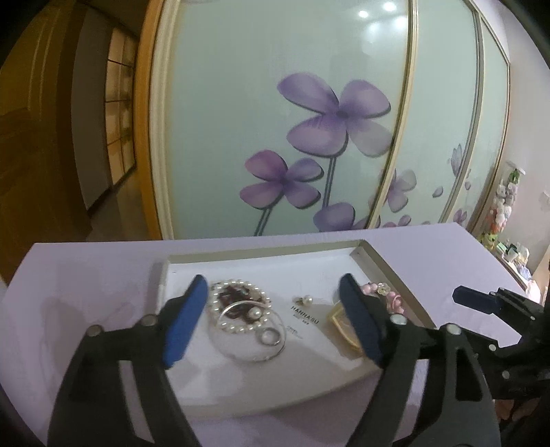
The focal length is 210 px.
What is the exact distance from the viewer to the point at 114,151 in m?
1.909

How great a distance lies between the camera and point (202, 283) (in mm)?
105

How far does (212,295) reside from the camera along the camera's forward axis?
0.717 feet

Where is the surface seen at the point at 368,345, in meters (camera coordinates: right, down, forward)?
(0.039, 0.049, 0.070)

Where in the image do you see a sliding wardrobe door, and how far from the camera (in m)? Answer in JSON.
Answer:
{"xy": [240, 104], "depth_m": 0.501}

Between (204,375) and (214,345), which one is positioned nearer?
(204,375)

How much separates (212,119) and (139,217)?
1634mm

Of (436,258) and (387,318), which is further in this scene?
(436,258)

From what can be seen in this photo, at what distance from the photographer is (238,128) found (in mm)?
540

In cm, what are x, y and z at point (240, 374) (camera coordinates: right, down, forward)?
(-3.1, 13.8, 15.6)

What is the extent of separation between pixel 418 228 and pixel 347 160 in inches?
13.77

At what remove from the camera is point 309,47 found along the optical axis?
1.440 ft

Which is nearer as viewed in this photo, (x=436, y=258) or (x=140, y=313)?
(x=140, y=313)

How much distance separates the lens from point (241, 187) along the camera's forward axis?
0.642 meters

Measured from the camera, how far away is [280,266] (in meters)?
0.283

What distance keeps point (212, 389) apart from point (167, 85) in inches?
24.42

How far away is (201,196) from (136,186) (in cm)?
220.6

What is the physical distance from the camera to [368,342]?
0.071m
